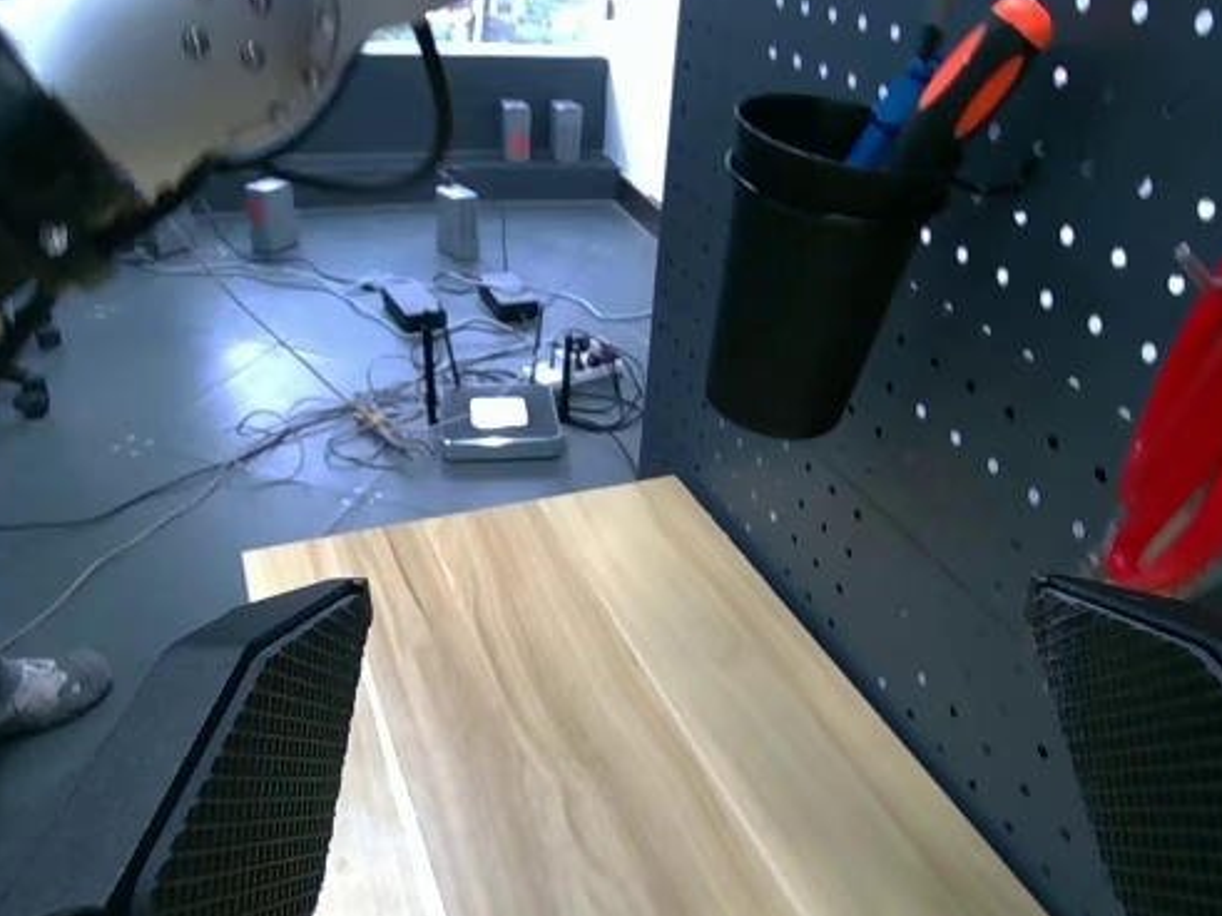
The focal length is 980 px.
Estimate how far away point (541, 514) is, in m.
0.656
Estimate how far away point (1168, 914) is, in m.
0.079
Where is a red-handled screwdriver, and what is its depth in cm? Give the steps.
Location: (991, 63)
Edge pixels: (942, 69), (997, 111)
Span in the image = sqrt((997 - 942)**2 + (111 - 69)**2) = 69 px
Real span ~ 2.4 cm
Distance from the camera = focal length * real span / span in the image = 980 * 2.4 / 69 = 34.1 cm
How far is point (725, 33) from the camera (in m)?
0.555
